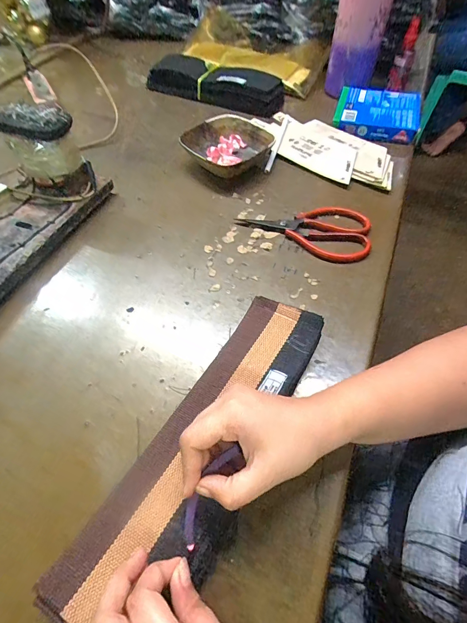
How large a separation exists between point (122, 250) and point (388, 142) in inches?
18.89

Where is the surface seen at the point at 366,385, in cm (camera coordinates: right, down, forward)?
(11.1, 6.2, 28.3)

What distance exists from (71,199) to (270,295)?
1.011ft

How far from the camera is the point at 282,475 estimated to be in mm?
232

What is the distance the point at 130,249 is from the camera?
456mm

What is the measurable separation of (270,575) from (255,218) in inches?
15.70

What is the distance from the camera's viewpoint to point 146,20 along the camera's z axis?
881mm

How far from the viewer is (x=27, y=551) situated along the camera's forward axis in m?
0.266

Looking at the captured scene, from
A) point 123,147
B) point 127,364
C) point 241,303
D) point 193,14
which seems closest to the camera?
point 127,364

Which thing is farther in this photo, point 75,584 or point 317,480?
point 317,480

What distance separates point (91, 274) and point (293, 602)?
388mm

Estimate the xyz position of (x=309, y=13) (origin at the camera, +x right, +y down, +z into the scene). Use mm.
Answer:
(155, -609, 692)

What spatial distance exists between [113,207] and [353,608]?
535mm

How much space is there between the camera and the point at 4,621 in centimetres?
24.1

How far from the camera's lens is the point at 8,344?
0.367m

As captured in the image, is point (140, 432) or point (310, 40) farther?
point (310, 40)

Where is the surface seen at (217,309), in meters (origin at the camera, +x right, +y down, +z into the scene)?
(-0.018, -0.002, 0.389)

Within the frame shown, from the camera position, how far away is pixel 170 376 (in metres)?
0.343

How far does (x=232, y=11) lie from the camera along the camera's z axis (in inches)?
29.63

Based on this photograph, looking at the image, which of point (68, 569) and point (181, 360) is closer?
point (68, 569)

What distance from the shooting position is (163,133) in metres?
0.618

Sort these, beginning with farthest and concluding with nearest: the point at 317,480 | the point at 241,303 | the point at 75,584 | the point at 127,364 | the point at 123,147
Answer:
the point at 123,147 → the point at 241,303 → the point at 127,364 → the point at 317,480 → the point at 75,584

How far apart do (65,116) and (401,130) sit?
0.521 meters
